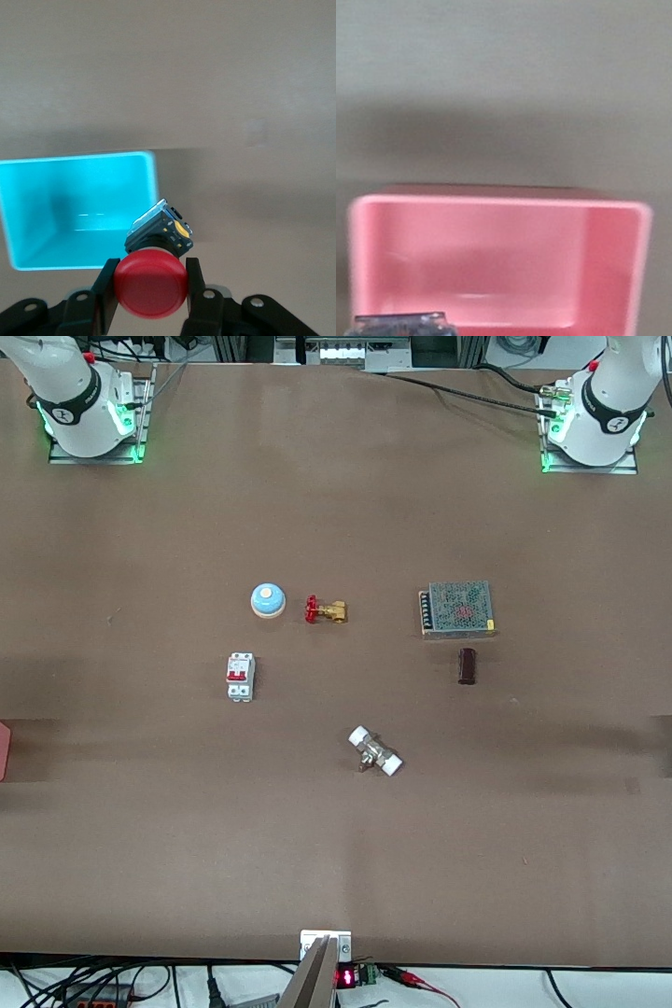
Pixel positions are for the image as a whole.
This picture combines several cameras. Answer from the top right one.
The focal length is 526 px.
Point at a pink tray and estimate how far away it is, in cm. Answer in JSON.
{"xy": [498, 293], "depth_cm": 33.3}
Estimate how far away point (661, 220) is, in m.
0.326
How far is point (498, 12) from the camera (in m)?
0.294
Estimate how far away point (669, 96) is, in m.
0.308
